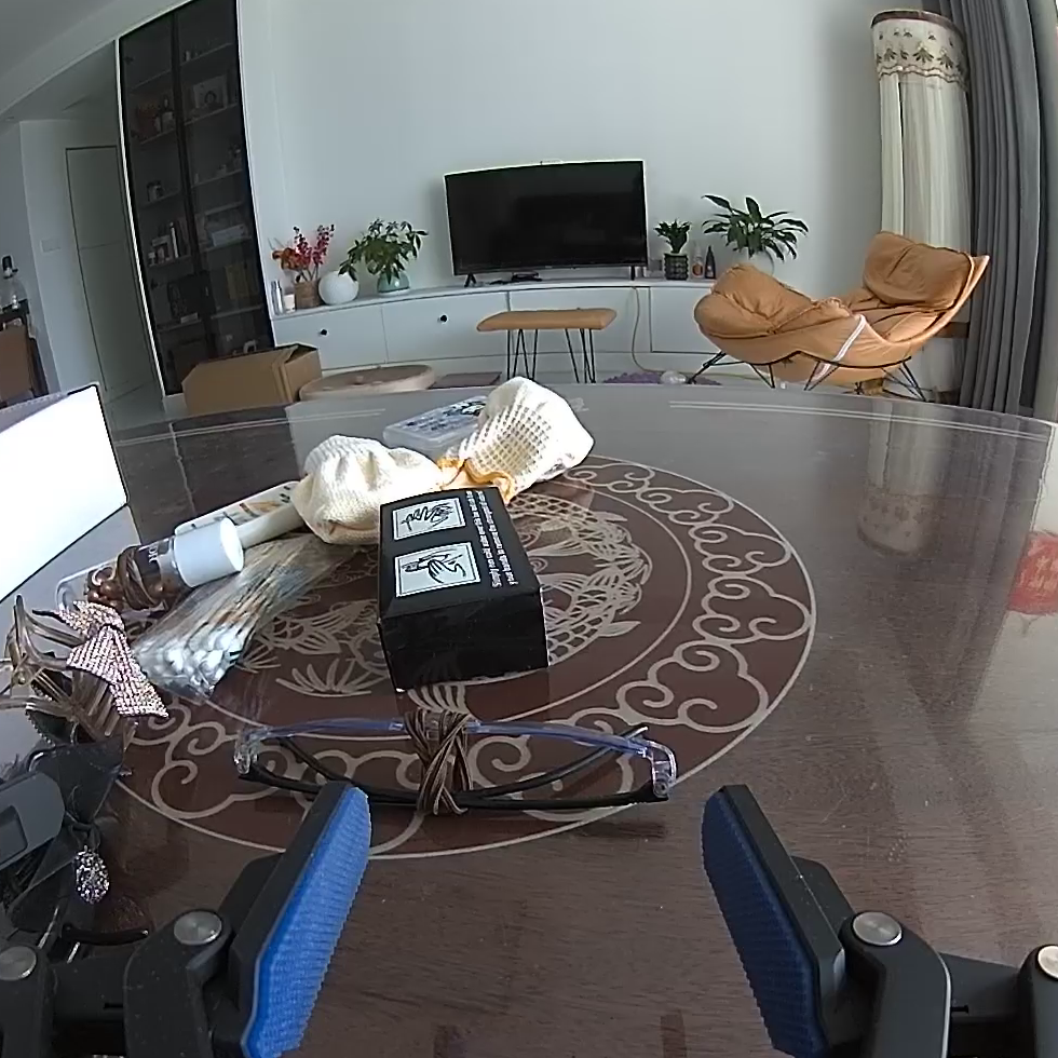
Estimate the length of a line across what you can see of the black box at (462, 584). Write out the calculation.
Real span ≈ 5.7 cm
Opposite edges: (378, 596), (534, 574)
Span in pixels = √((534 − 378)² + (596 − 574)²) = 158 px
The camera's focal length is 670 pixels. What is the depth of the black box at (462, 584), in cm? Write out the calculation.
Depth = focal length × real span ÷ span in pixels = 670 × 5.7 ÷ 158 = 24.2 cm
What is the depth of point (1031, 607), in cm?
25.6
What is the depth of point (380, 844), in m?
0.18
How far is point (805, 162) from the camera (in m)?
2.20
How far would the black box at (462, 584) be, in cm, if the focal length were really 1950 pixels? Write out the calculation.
Depth = focal length × real span ÷ span in pixels = 1950 × 5.7 ÷ 158 = 70.3 cm
